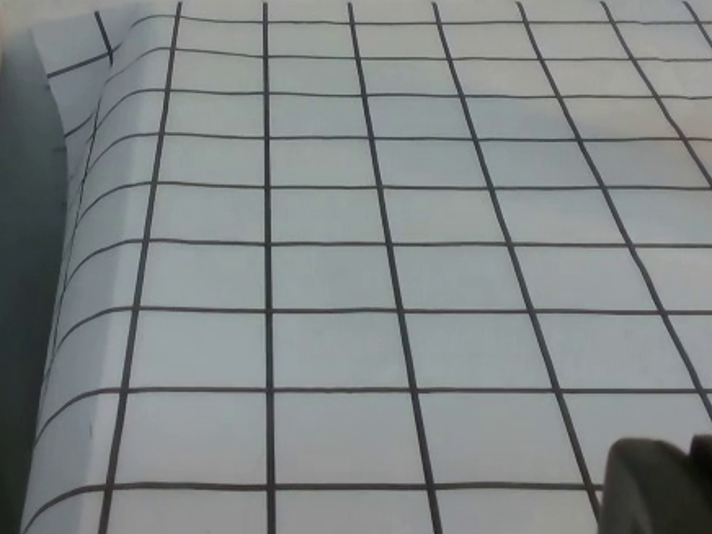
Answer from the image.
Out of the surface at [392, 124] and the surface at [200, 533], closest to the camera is the surface at [200, 533].
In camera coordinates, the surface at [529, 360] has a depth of 37.1 cm.
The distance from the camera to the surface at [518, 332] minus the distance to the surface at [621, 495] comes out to 27.7 cm.
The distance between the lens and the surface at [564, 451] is 33.7 cm.
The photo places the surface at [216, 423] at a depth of 33.6 cm.
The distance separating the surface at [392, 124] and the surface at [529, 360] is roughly 17.6 cm.
